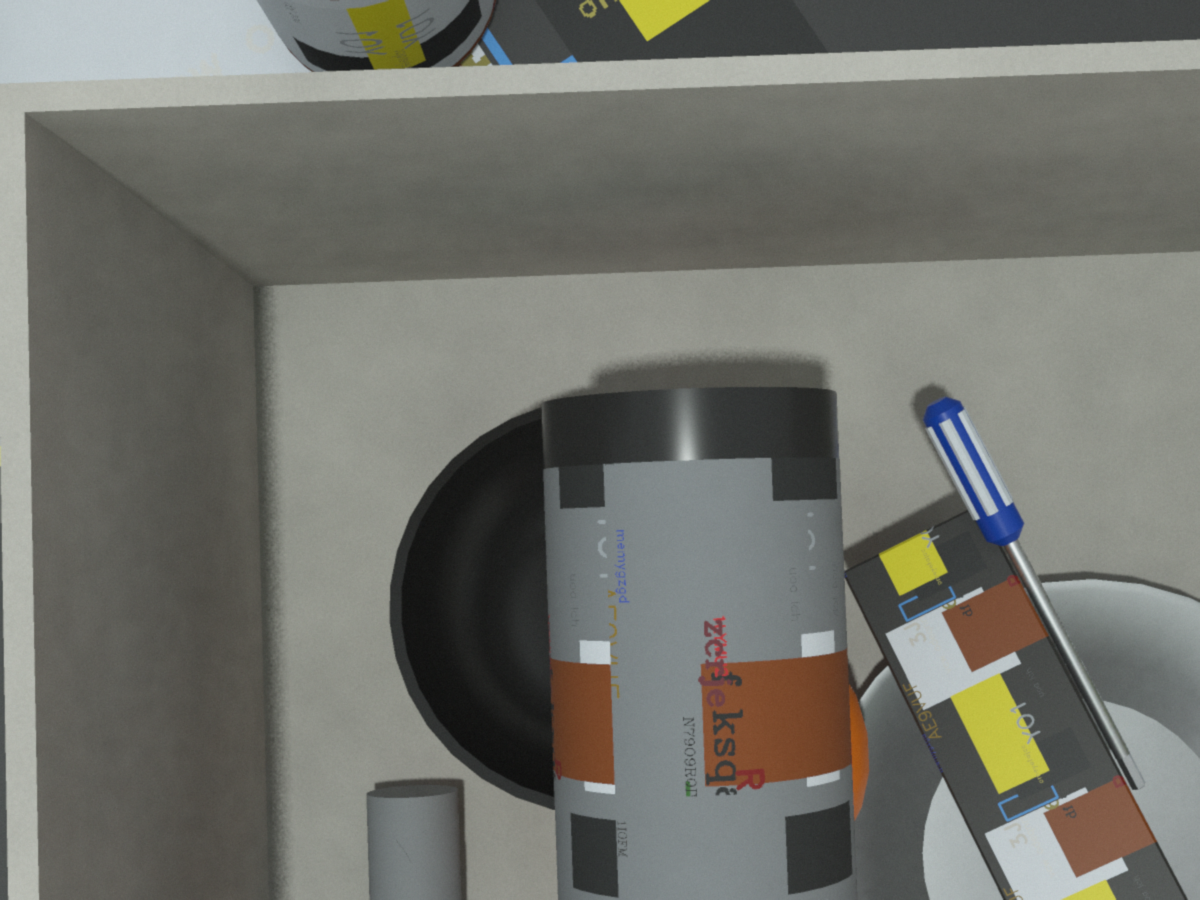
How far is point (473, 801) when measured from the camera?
21.06 inches

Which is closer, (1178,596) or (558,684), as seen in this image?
(558,684)

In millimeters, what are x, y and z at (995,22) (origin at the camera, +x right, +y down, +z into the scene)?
(126, -136, 552)

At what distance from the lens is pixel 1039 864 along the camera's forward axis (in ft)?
1.500

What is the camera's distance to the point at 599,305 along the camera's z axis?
544mm

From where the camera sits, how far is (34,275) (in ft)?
1.082

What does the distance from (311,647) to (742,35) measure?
236 millimetres

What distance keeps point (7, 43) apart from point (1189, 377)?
15.25 inches

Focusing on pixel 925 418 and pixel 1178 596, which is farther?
pixel 1178 596

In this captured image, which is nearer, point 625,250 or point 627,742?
point 627,742

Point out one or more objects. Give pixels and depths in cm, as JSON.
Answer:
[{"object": "screwdriver", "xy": [1005, 531], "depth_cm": 46.8}]

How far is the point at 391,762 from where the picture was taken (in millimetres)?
536

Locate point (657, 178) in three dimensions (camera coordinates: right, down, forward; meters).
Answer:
(0.013, -0.064, 0.407)

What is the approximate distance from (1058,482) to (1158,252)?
0.259 ft

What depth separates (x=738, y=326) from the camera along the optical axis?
1.783 feet

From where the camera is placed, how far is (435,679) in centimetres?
44.3

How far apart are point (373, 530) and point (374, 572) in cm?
1.3

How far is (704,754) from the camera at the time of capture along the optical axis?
1.178ft
